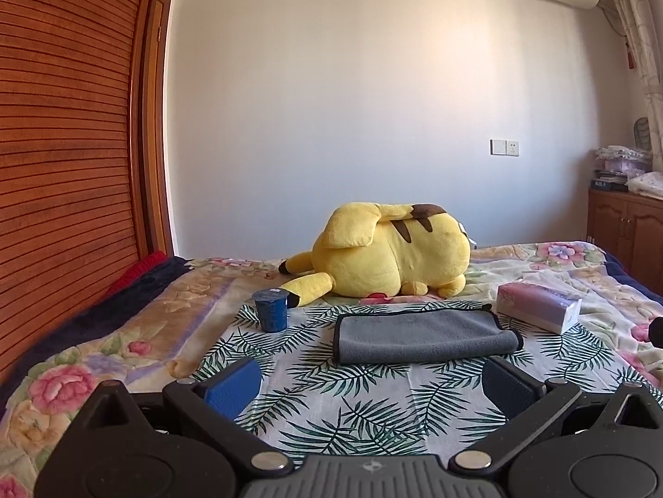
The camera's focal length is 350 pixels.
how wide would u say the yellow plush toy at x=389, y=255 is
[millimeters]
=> My estimate is 225 mm.
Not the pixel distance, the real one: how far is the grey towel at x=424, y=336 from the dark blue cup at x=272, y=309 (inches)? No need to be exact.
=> ~10 in
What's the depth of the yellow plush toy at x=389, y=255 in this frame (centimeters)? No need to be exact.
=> Estimated at 80 cm.
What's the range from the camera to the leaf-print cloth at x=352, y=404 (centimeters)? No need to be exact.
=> Roughly 41 cm.
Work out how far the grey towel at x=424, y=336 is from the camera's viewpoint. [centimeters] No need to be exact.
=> Roughly 56 cm from the viewpoint.
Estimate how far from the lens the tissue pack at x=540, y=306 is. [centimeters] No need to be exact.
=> 58 cm, roughly.
